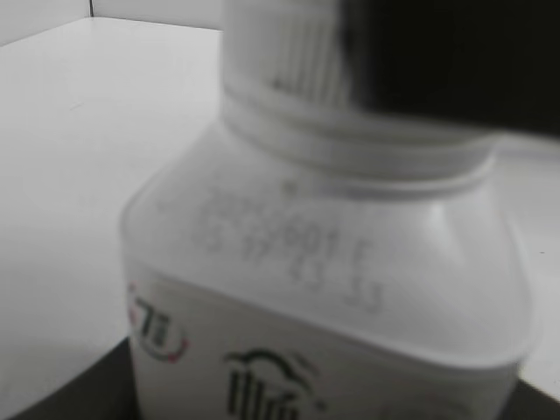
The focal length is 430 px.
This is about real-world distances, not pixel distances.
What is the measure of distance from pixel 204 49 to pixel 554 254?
0.410m

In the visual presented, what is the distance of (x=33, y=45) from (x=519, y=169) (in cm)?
50.8

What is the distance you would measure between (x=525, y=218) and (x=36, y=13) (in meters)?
0.537

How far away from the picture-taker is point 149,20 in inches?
23.73

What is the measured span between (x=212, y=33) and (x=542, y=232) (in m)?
0.457

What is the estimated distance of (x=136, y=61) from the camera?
17.99 inches

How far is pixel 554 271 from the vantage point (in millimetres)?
241

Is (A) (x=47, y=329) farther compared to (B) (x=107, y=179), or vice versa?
(B) (x=107, y=179)

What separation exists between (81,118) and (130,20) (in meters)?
0.325

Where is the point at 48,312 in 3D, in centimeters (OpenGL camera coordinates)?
(-9.8, -4.9, -18.4)

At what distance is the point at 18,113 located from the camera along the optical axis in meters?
0.339

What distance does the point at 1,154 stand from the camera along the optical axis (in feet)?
0.940

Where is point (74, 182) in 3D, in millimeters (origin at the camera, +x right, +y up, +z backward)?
(-125, 8, -265)

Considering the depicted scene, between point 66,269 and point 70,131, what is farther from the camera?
point 70,131

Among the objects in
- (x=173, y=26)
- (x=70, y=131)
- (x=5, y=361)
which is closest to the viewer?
(x=5, y=361)

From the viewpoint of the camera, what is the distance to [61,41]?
1.653ft

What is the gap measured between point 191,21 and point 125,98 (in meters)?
0.271

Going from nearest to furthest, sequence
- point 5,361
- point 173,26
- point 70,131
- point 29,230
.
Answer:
point 5,361 → point 29,230 → point 70,131 → point 173,26

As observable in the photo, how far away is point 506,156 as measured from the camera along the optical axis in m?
0.352

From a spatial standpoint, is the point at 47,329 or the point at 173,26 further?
the point at 173,26

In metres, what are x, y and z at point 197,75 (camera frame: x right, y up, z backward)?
(-0.083, 0.120, -0.432)

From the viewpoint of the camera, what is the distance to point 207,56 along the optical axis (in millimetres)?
485

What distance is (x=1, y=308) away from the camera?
184 mm
